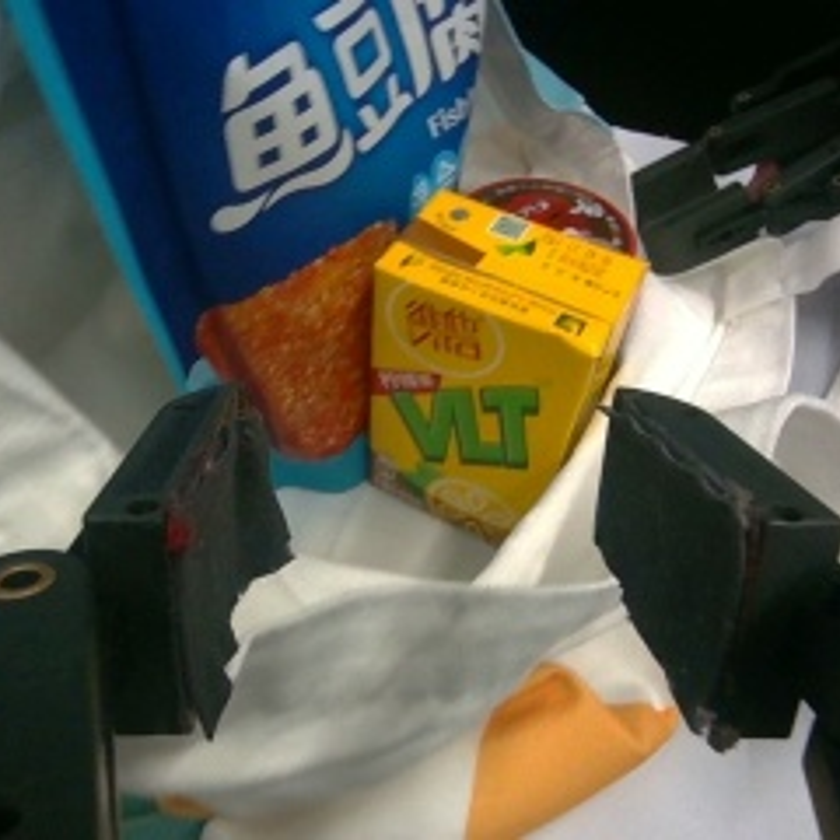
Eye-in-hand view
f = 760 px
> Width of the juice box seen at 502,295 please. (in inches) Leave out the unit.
2.5
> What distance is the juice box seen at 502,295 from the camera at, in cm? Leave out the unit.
19.5
